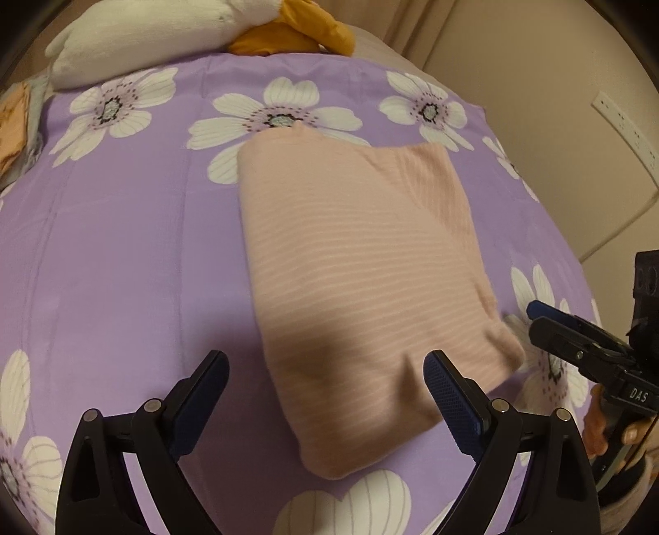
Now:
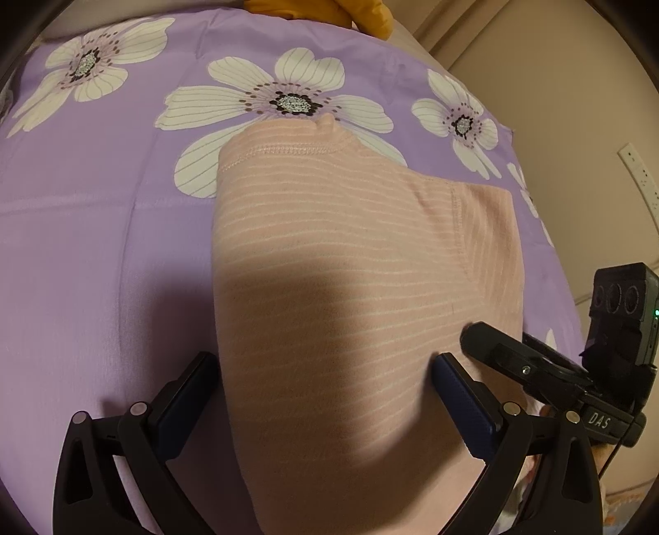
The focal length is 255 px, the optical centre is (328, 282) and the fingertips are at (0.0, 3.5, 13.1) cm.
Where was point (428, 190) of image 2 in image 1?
[376, 155]
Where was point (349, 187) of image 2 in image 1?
[316, 162]
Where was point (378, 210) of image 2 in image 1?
[340, 175]
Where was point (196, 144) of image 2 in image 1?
[219, 156]
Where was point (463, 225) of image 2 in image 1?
[408, 173]
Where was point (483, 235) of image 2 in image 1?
[425, 177]
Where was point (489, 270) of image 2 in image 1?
[435, 199]
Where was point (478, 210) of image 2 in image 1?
[418, 161]
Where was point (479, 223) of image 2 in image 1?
[421, 170]
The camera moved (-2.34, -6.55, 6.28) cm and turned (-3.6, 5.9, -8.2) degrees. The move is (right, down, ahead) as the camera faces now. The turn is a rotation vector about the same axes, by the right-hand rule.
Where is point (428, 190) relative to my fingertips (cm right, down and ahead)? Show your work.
Same point in image 1: (376, 155)
Lens distortion: large, but it has little effect on this depth
With the camera's turn undone = (376, 155) rotated by (3.6, -5.9, 8.2) degrees = (369, 143)
Disparity in x = 369 − 428 = -59 px
Pixels from centre = 369 − 328 = 41 px
Depth = (focal length × move right − pixels from centre × move ahead) / disparity = (255 × (-2.34) − 41 × 6.28) / (-59) = (-596.7 − 257.48) / (-59) = -854.18 / (-59) = 14.5 cm
Right of the camera ≈ 6.3 cm
Down from the camera ≈ -5.9 cm
From the fingertips = (right, down, depth) − fingertips = (6.3, -5.9, 14.5) − (0.0, 3.5, 13.1) = (6.3, -9.4, 1.4) cm
Between the fingers? no
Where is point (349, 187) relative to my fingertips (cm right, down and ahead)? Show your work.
Same point in image 1: (316, 162)
Lens distortion: too large to triangulate
Estimated depth ≈ 11.2 cm
Right of the camera ≈ 0.9 cm
Down from the camera ≈ -4.4 cm
From the fingertips = (right, down, depth) − fingertips = (0.9, -4.4, 11.2) − (0.0, 3.5, 13.1) = (0.9, -7.9, -1.9) cm
Between the fingers? no
